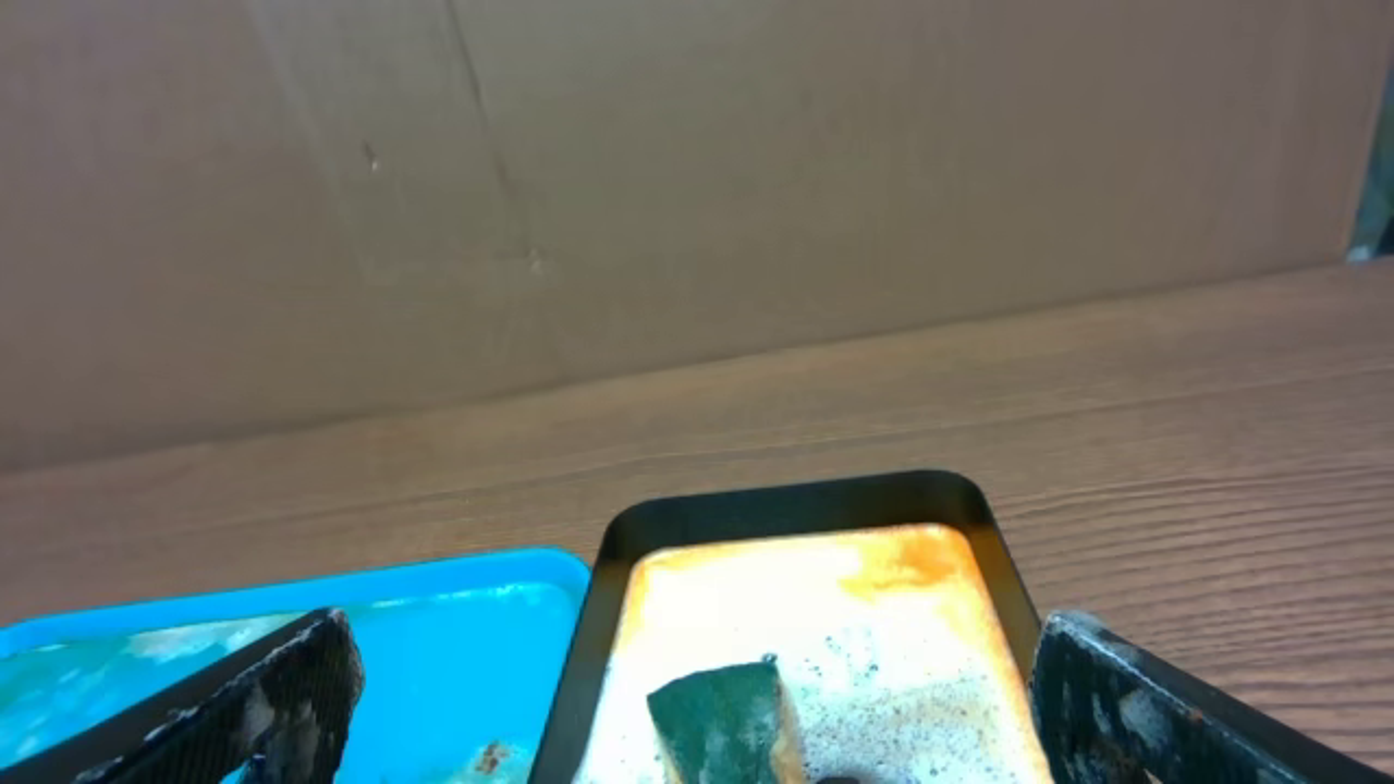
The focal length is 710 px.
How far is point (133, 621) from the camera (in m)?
0.434
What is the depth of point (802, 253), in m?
0.592
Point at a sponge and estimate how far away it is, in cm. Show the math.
Pixel: (719, 719)
Opposite edges: (661, 740), (793, 720)
Size in pixels = sqrt((793 - 661)^2 + (740 - 720)^2) = 134 px
Real size ≈ 5.0 cm
Distance = focal length * real size / size in pixels = 710 * 5.0 / 134 = 26.5 cm
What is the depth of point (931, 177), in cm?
55.9
